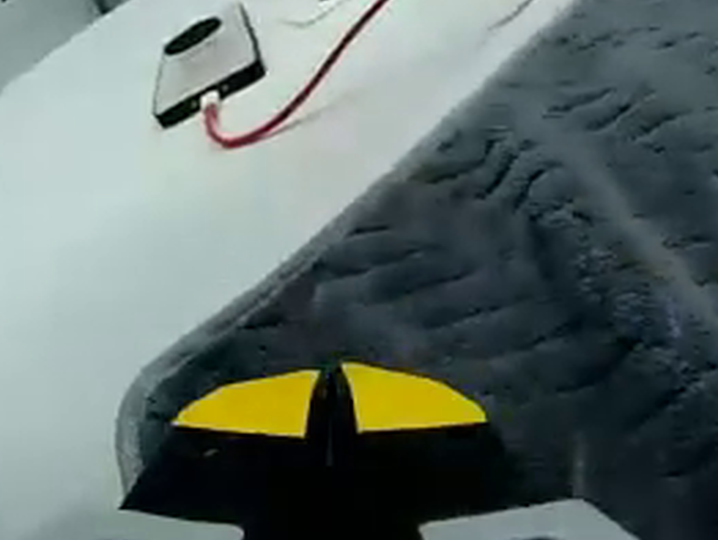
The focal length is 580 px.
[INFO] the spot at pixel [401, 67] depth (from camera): 11 inches.
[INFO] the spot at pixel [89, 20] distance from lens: 84 inches.
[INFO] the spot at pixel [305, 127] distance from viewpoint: 11 inches.
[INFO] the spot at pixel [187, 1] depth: 23 inches.
